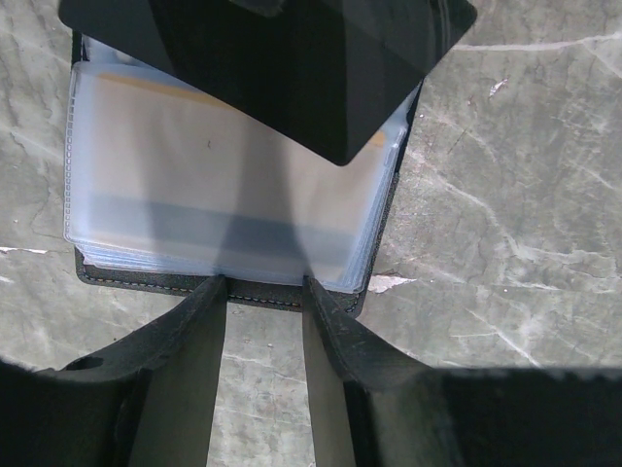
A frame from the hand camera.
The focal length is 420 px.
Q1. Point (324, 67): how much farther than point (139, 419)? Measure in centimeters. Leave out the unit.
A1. 5.5

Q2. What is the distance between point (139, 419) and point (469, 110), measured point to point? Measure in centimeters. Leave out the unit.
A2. 12.7

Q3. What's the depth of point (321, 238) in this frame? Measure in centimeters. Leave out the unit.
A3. 14.1

